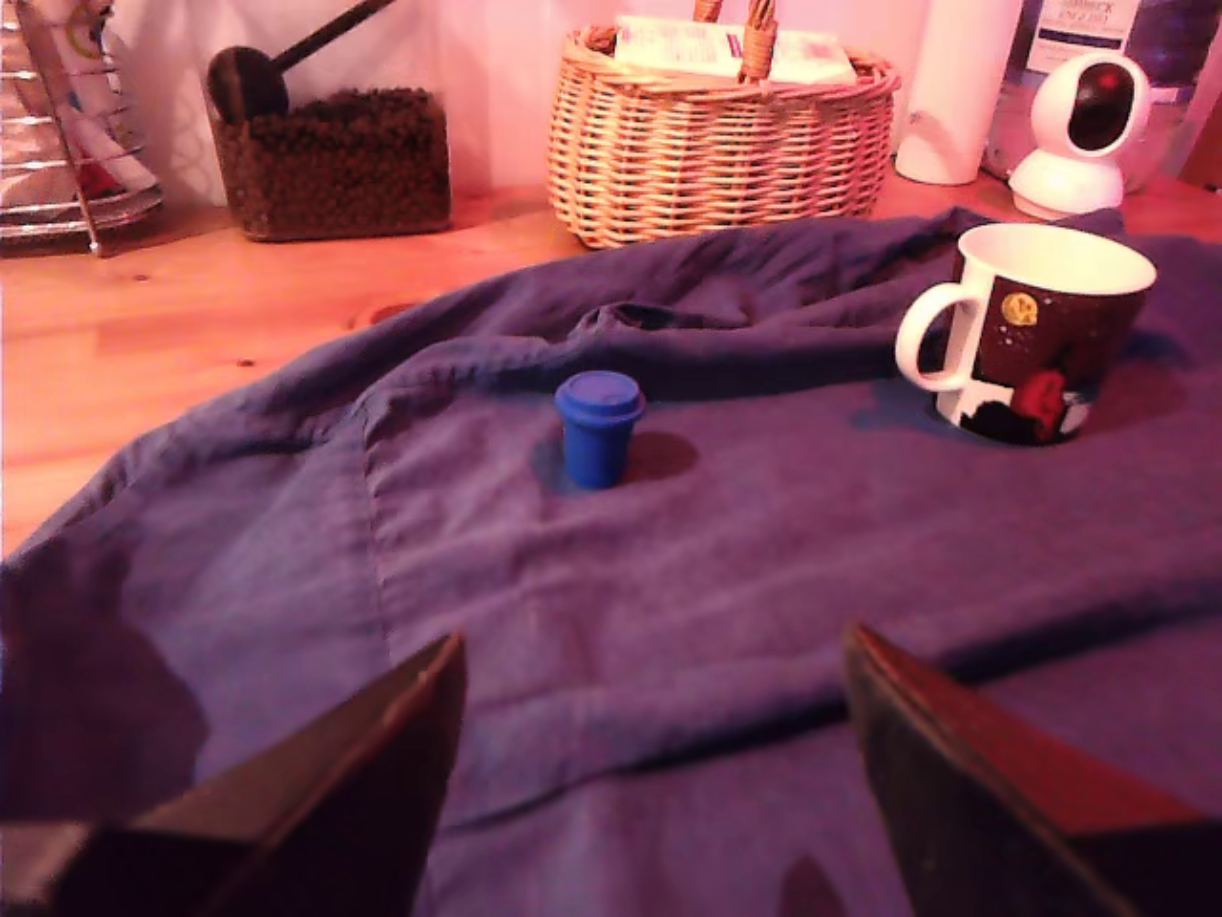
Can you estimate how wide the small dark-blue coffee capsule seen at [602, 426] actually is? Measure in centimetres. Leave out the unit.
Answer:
2.9
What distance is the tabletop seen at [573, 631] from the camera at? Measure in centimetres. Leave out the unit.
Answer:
28.3
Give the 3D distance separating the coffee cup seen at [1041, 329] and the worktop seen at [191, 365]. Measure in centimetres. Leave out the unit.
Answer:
39.7
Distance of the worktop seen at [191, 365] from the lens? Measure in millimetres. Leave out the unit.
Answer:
432
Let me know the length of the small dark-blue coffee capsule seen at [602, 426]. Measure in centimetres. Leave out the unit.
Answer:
4.7
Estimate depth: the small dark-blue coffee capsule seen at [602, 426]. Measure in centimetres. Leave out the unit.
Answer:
33.4
